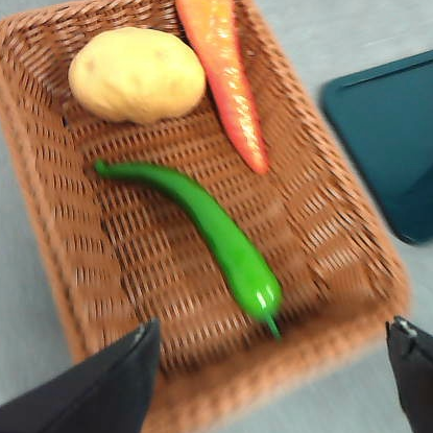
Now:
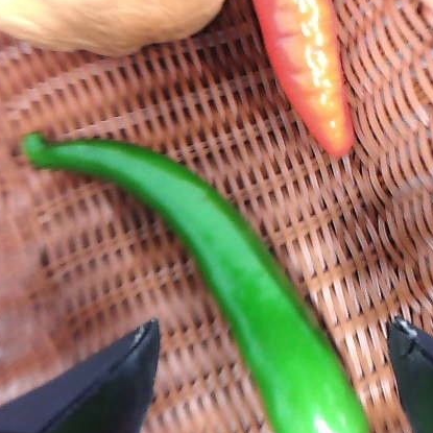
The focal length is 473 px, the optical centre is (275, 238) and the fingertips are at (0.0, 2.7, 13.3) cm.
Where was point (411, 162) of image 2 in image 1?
[295, 172]
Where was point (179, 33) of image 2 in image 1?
[178, 114]
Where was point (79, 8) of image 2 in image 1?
[136, 98]
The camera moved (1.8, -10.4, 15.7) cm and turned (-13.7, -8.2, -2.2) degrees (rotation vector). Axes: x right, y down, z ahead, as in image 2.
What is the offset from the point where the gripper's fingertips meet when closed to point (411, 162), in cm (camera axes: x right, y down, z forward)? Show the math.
In image 1: (295, 172)
Lens distortion: small
With the camera's turn undone = (295, 172) rotated by (13.7, 8.2, 2.2) degrees = (373, 50)
Shift in y = 50 − 162 = -112 px
Pixels from centre = 50 − 238 = -188 px
Depth = (focal length × move down − pixels from centre × move ahead) / shift = (473 × (-10.4) − (-188) × 15.7) / (-112) = (-4919.2 − (-2951.6)) / (-112) = -1967.6 / (-112) = 17.6 cm
Right of the camera = (x − centre x) × depth / focal length = (411 − 275) × 17.6 / 473 = 5.1 cm
Down from the camera = (y − centre y) × depth / focal length = (162 − 238) × 17.6 / 473 = -2.8 cm
From the fingertips = (right, down, depth) − fingertips = (5.1, -2.8, 17.6) − (0.0, 2.7, 13.3) = (5.1, -5.5, 4.3) cm
Between the fingers? no
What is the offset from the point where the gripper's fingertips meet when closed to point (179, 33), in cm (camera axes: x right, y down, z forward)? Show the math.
In image 1: (178, 114)
Lens distortion: small
With the camera's turn undone = (178, 114) rotated by (13.7, 8.2, 2.2) degrees = (249, -17)
Shift in x = 249 − 179 = 70 px
Pixels from centre = 249 − 275 = -26 px
Depth = (focal length × move right − pixels from centre × move ahead) / shift = (473 × 1.8 − (-26) × 15.7) / 70 = (851.4 − (-408.2)) / 70 = 1259.6 / 70 = 18.0 cm
Right of the camera = (x − centre x) × depth / focal length = (179 − 275) × 18.0 / 473 = -3.7 cm
Down from the camera = (y − centre y) × depth / focal length = (33 − 238) × 18.0 / 473 = -7.8 cm
From the fingertips = (right, down, depth) − fingertips = (-3.7, -7.8, 18.0) − (0.0, 2.7, 13.3) = (-3.7, -10.5, 4.7) cm
Between the fingers? no
